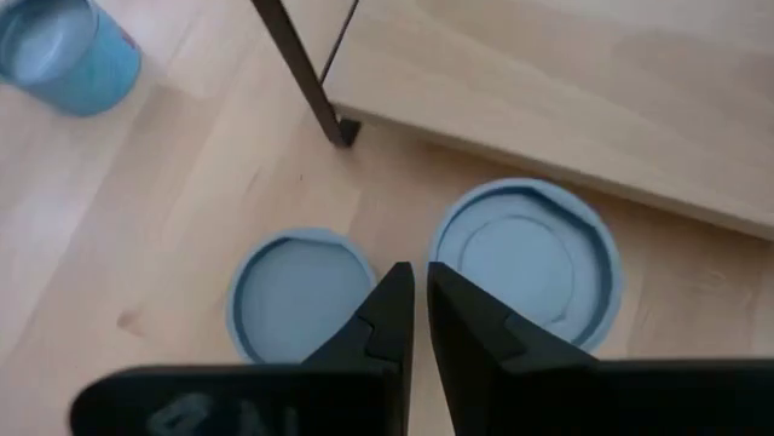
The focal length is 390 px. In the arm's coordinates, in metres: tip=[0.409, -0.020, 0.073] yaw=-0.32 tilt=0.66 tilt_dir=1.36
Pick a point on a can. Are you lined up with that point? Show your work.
Can: at (70, 55)
Where the gripper would land if it went straight down: (422, 306)
Gap right in the image ≈ -0.184 m
Gap up in the image ≈ 0.127 m
Image right, in the arm's axes = (cos(yaw), sin(yaw)) = (cos(-0.32), sin(-0.32)) = (0.949, -0.315)
Image up, in the arm's axes = (-sin(yaw), cos(yaw)) = (0.315, 0.949)
Move = gap right * image right + gap up * image up = -0.184 * (0.949, -0.315) + 0.127 * (0.315, 0.949) = (-0.135, 0.178) m
Goal = tip + move = (0.409, -0.020) + (-0.135, 0.178) = (0.274, 0.158) m
Length of the move = sqrt((-0.135)^2 + 0.178^2) = 0.223 m
Lined up (within 0.02 m)? 0.223 >= 0.02, so no
